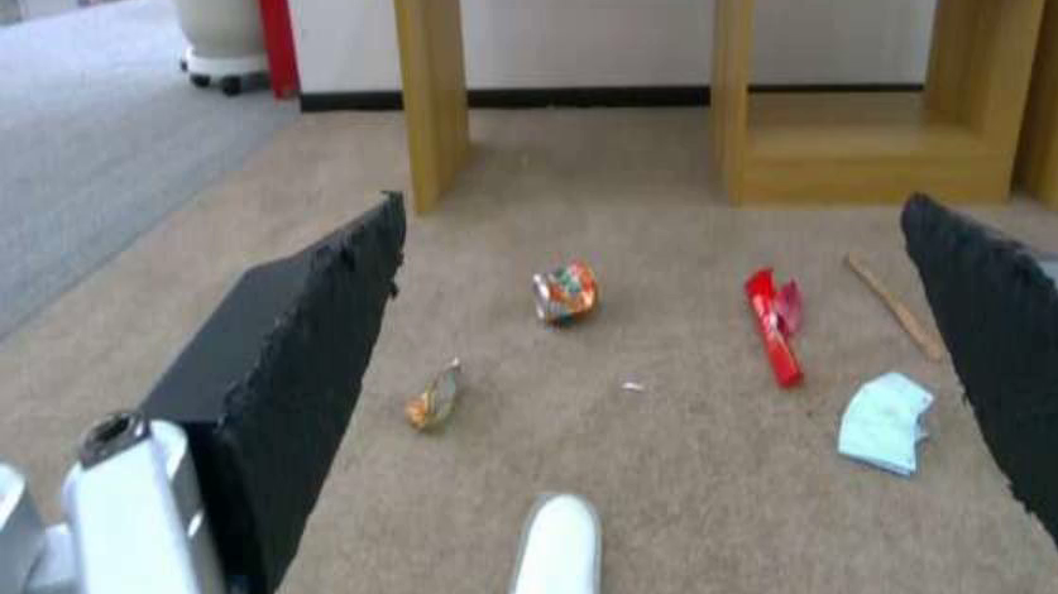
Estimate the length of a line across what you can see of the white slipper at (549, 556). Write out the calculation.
Actual size ~ 8.2 cm
Edge pixels: (519, 556), (599, 558)
Apparent size = sqrt((599 - 519)**2 + (558 - 556)**2) = 80 px
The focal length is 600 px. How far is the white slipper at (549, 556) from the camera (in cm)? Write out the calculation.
Depth = focal length * actual size / apparent size = 600 * 8.2 / 80 = 61.5 cm
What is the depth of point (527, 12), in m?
1.79
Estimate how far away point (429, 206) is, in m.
1.30
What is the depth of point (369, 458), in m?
0.75
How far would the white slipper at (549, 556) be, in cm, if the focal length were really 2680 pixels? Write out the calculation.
Depth = focal length * actual size / apparent size = 2680 * 8.2 / 80 = 274.7 cm
